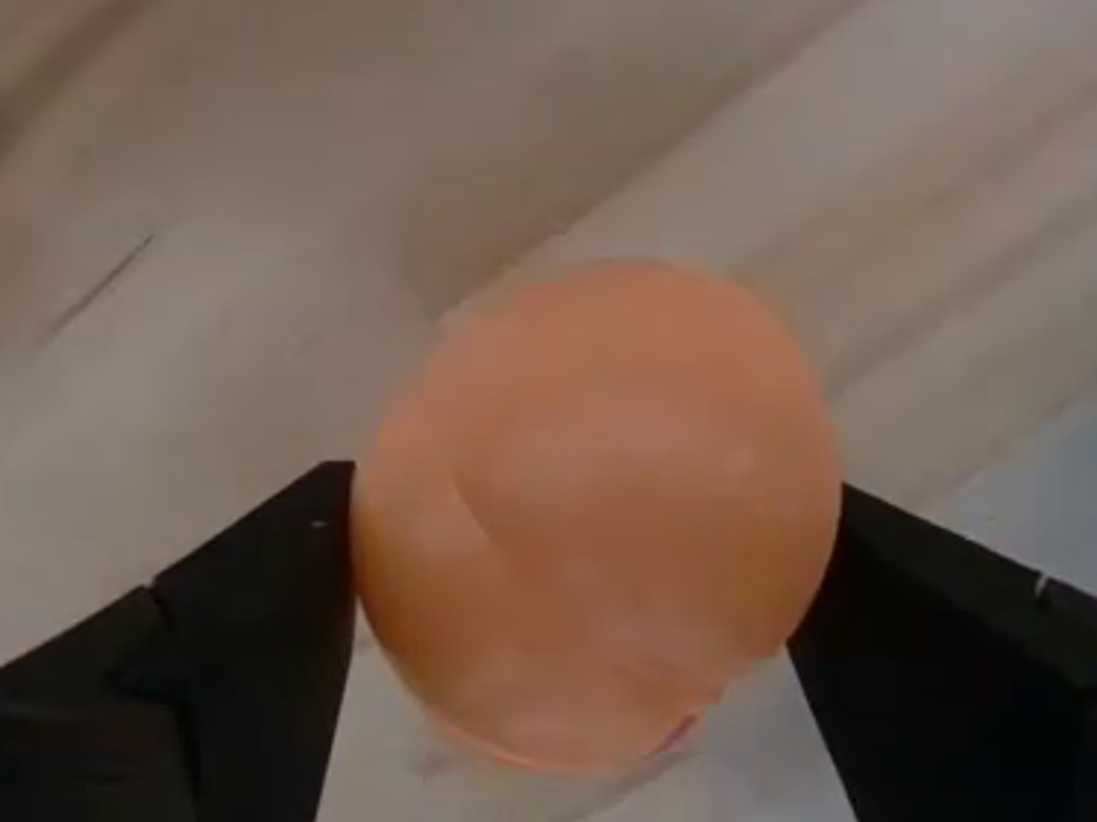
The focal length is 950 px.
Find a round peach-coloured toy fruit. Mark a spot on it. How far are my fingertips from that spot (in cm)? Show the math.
Where the fingertips would meet: pixel (567, 515), depth ≈ 11.0 cm
Round peach-coloured toy fruit: pixel (599, 488), depth ≈ 8.4 cm
Ahead = object depth − fingertip depth = 8.4 − 11.0 = -2.6 cm
Right of the fingertips ≈ 0.1 cm
Down from the fingertips ≈ -0.7 cm
Total distance = √(ahead² + right² + down²) = √((-2.6)² + 0.1² + (-0.7)²) = 2.7 cm
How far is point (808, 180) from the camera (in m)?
0.158
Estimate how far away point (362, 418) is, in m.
0.170
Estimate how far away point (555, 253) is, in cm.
16.0
